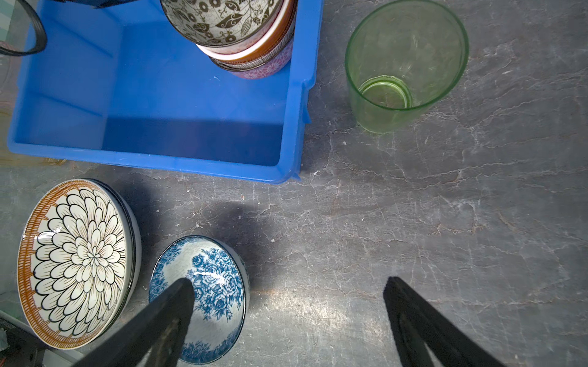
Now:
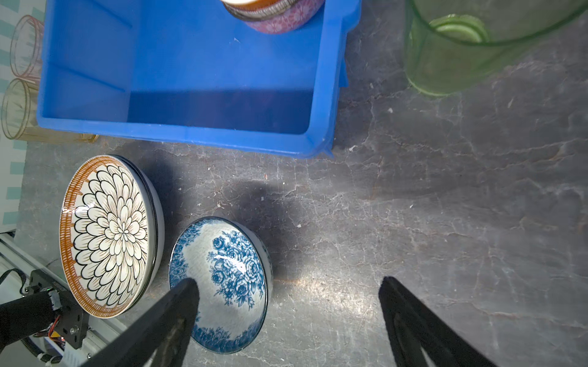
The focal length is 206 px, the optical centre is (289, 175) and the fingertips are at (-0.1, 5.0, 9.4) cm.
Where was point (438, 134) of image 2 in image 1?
[379, 162]
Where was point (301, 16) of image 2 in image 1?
[273, 69]
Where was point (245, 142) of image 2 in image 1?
[225, 171]
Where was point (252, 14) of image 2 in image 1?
[232, 65]
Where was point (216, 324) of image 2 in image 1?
[196, 338]
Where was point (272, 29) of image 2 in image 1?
[248, 77]
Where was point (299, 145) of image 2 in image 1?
[272, 174]
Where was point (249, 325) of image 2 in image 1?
[228, 334]
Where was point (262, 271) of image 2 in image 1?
[240, 284]
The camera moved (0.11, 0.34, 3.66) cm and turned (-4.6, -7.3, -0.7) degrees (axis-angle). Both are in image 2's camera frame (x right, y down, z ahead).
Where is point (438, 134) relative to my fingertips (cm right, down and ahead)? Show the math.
Match in image 1: (379, 162)
Lens distortion: small
Corrected for the turn = (379, 162) rotated by (4.6, 7.3, 0.7) degrees = (414, 145)
Parallax in x = 414 - 438 = -24 px
Pixels from centre = 414 - 289 = 125 px
Depth = (focal length × move right - pixels from centre × move ahead) / parallax = (206 × 0.11 - 125 × 3.66) / (-24) = (22.66 - 457.5) / (-24) = -434.84 / (-24) = 18.1 cm
Right of the camera ≈ 13.2 cm
Down from the camera ≈ -3.4 cm
Offset = (right, down, depth) - fingertips = (13.2, -3.4, 18.1) - (-0.1, 5.0, 9.4) = (13.3, -8.4, 8.7) cm
Between the fingers? no
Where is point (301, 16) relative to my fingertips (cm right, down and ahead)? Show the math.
Match in image 1: (273, 69)
Lens distortion: small
Corrected for the turn = (273, 69) rotated by (4.6, 7.3, 0.7) degrees = (301, 47)
Parallax in y = 47 - 16 = 31 px
Pixels from centre = 47 - 175 = -128 px
Depth = (focal length × move down - pixels from centre × move ahead) / parallax = (206 × 0.34 - (-128) × 3.66) / 31 = (70.04 - (-468.48)) / 31 = 538.52 / 31 = 17.4 cm
Right of the camera ≈ 1.1 cm
Down from the camera ≈ -12.6 cm
Offset = (right, down, depth) - fingertips = (1.1, -12.6, 17.4) - (-0.1, 5.0, 9.4) = (1.2, -17.6, 8.0) cm
Between the fingers? no
